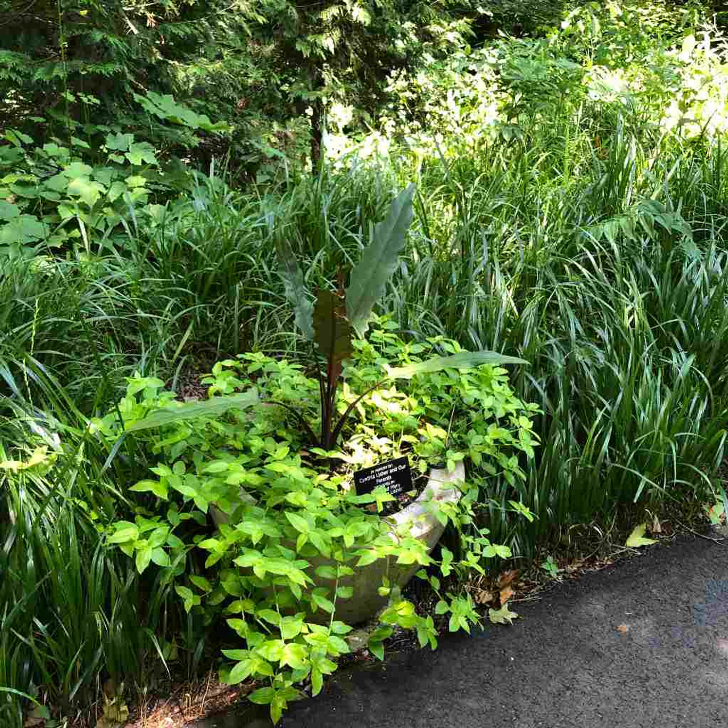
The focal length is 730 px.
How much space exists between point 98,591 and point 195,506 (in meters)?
0.44

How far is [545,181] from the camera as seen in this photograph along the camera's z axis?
4281mm

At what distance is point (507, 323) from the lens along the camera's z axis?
128 inches

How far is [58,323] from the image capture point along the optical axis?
117 inches

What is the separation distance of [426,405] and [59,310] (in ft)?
5.05

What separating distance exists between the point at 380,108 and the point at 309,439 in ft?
15.0

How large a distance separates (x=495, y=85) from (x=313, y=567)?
4.59 m

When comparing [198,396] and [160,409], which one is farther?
[198,396]

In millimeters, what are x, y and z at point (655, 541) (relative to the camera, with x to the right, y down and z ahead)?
(1221, 742, 3066)

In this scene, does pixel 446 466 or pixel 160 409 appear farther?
pixel 446 466

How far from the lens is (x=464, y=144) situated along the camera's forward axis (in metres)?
4.77

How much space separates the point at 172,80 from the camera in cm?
447

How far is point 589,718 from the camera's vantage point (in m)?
2.26

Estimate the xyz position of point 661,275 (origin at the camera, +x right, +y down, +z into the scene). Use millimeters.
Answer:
(1498, -446, 3689)

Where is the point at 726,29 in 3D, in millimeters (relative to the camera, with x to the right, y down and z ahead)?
(4684, -4324, 9453)

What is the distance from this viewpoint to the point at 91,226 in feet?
11.8

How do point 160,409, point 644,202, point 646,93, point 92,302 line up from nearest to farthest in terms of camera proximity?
point 160,409, point 92,302, point 644,202, point 646,93

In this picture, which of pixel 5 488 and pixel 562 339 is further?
pixel 562 339

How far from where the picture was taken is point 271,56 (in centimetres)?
600

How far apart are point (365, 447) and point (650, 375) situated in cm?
134

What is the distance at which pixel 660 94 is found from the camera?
16.7 feet

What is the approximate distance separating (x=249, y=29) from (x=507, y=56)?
6.72 ft

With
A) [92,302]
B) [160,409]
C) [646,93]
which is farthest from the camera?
[646,93]
